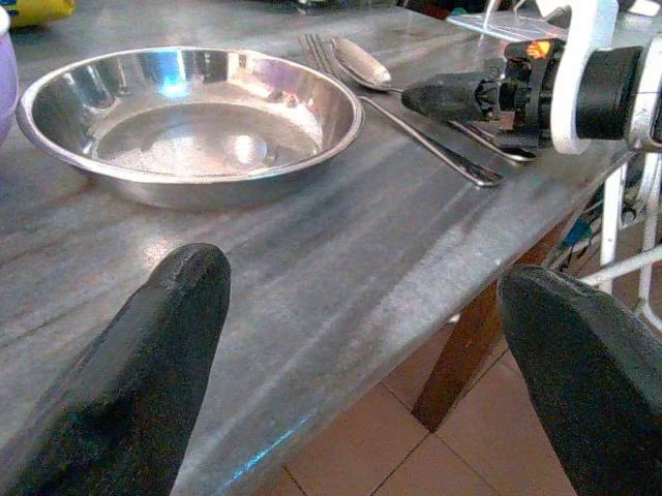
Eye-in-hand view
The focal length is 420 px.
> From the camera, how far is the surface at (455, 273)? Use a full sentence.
The range from the camera to the surface at (455, 273) is 0.18 meters.
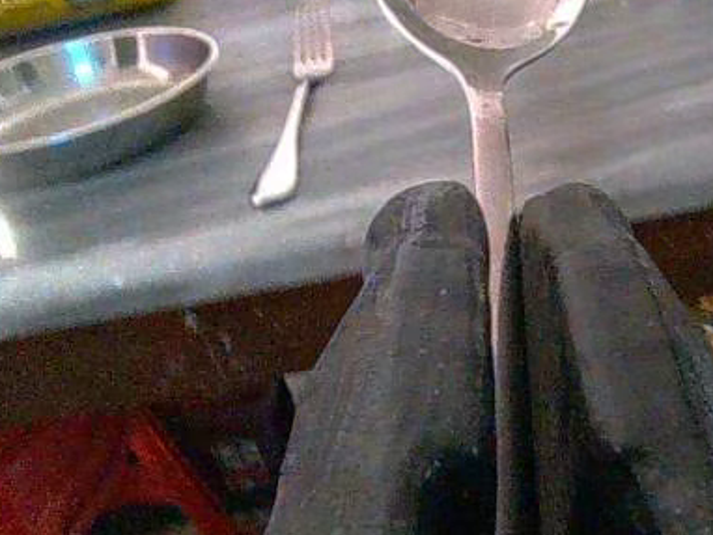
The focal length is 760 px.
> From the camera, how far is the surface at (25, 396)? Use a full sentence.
The range from the camera to the surface at (25, 396) is 0.35 meters.
